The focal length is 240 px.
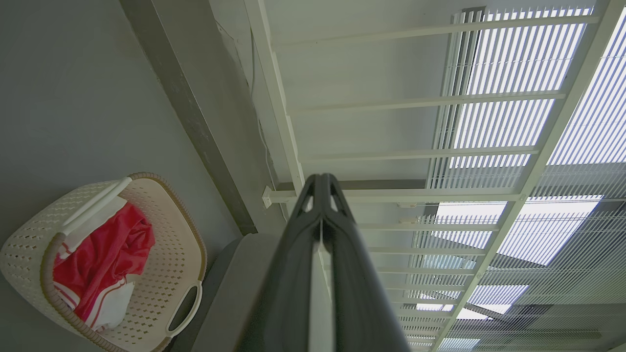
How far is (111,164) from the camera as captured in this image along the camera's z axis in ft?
1.556

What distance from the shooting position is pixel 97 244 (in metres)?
0.362

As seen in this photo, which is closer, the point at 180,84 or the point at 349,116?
the point at 180,84

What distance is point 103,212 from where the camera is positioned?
37.4cm

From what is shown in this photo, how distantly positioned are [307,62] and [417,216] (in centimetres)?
85.6

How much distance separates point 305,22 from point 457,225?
1.043 m

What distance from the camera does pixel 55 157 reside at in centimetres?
37.9

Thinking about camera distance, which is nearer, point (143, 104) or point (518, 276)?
point (143, 104)

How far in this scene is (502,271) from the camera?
1.468m

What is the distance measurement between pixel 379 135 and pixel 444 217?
50.2 cm

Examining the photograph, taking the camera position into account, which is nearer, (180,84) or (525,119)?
(180,84)

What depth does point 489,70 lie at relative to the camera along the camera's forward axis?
0.862m

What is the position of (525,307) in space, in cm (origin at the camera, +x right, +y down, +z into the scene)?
(155.2, 102.4, 166.0)

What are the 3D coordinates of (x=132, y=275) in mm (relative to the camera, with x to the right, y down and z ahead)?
(-339, 204, 436)

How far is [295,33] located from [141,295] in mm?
888

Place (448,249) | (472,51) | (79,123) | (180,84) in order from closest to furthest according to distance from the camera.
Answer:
(79,123) < (180,84) < (472,51) < (448,249)

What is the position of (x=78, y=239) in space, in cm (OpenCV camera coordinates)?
(-33.7, 10.4, 32.9)

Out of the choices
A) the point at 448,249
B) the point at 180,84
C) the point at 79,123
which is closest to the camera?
the point at 79,123

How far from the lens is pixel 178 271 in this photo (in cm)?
52.3

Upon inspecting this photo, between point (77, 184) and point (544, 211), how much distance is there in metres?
1.823

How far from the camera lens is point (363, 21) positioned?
809mm

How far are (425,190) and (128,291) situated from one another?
0.958 metres

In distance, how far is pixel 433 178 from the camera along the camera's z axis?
3.823ft
